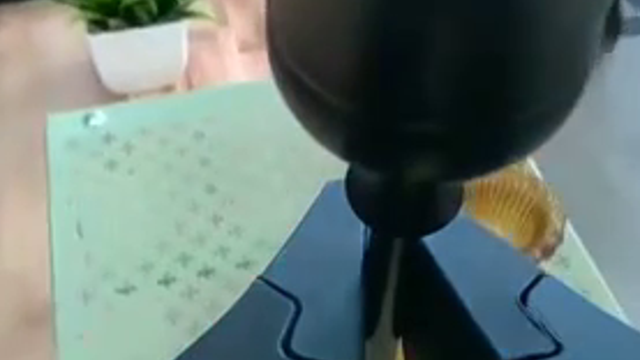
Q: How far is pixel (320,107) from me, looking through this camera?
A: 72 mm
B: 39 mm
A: A
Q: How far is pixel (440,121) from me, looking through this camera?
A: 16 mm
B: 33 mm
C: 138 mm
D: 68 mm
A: D
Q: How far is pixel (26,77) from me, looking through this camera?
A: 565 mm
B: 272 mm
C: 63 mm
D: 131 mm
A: A
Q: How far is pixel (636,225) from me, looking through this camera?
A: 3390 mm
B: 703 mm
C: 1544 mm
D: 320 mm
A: C
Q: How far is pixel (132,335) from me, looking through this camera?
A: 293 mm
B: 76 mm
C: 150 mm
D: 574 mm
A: A
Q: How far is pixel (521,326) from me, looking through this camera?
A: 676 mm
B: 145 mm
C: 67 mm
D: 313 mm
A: C
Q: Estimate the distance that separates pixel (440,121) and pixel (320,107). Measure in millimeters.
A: 12 mm
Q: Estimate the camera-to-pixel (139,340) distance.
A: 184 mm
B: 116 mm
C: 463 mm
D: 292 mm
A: D
